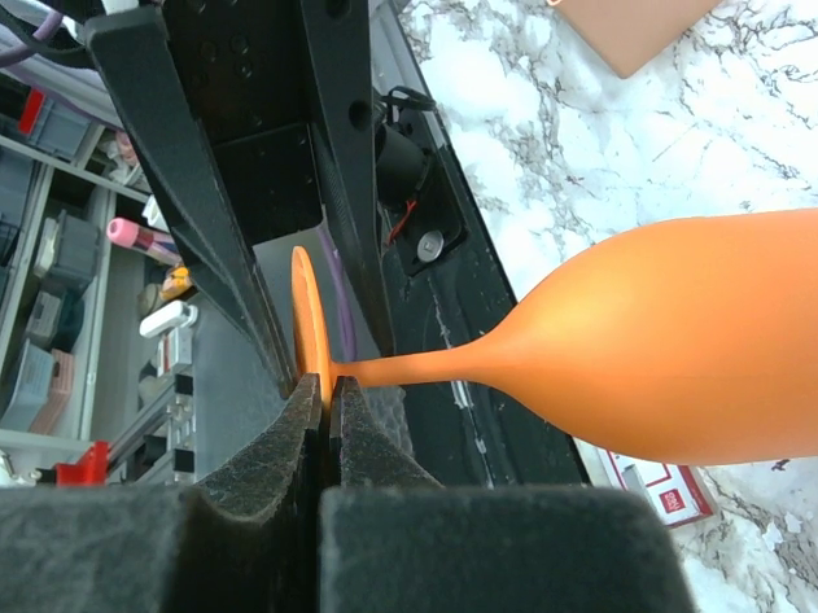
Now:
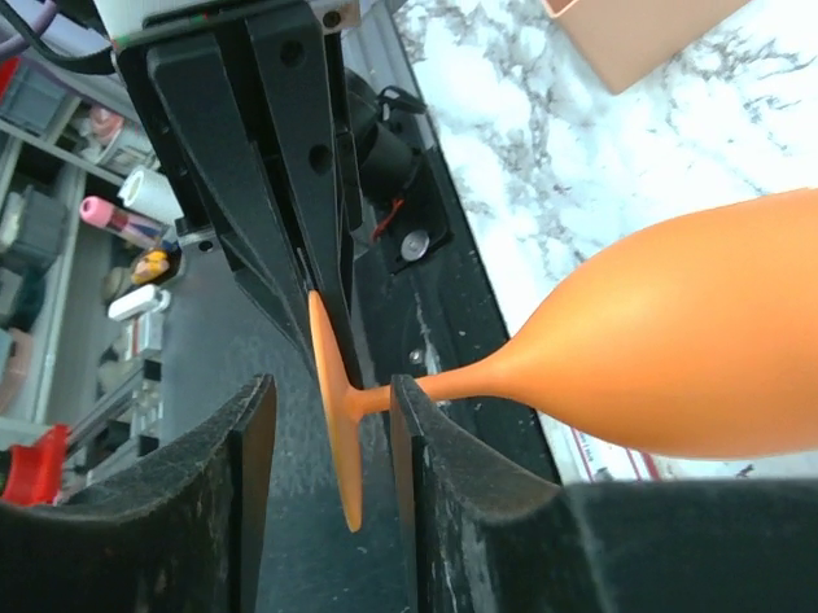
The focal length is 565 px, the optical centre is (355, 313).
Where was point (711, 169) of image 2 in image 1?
[728, 148]
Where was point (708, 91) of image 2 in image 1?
[722, 67]
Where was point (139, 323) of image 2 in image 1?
[169, 339]
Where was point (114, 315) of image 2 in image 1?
[145, 332]
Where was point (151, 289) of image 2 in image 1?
[178, 305]
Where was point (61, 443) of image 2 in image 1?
[102, 460]
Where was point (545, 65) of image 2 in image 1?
[551, 53]
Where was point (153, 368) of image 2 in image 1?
[185, 382]
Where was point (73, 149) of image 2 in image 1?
[102, 172]
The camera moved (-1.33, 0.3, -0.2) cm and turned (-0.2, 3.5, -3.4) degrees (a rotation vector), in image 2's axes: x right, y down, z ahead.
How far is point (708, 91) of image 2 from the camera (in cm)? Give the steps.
Same point in image 1: (722, 67)
Lens distortion: small
Without the rotation = (722, 67) rotated by (0.2, -3.5, 3.4) degrees = (688, 94)
Shift in x = 688 - 708 = -20 px
Pixels from centre = 688 - 355 = 333 px
Depth = (focal length · move right - pixels from centre · move ahead) / shift = (565 · (-1.33) - 333 · (-0.2)) / (-20) = (-751.45 - (-66.6)) / (-20) = -684.85 / (-20) = 34.2 cm
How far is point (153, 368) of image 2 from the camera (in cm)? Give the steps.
Same point in image 1: (185, 382)
Lens distortion: small
Without the rotation = (185, 382) rotated by (0.2, -3.5, 3.4) degrees = (143, 370)
Shift in x = 143 - 153 = -10 px
Pixels from centre = 143 - 355 = -212 px
Depth = (focal length · move right - pixels from centre · move ahead) / shift = (565 · (-1.33) - (-212) · (-0.2)) / (-10) = (-751.45 - 42.4) / (-10) = -793.85 / (-10) = 79.4 cm
